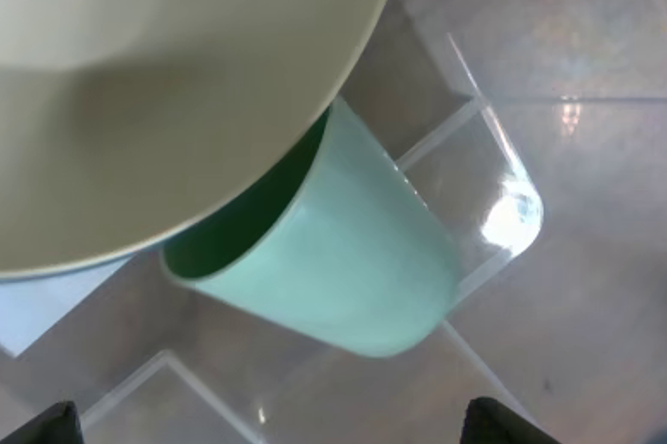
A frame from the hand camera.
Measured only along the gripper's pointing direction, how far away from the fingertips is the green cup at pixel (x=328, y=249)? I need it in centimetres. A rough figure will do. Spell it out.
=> Six centimetres.
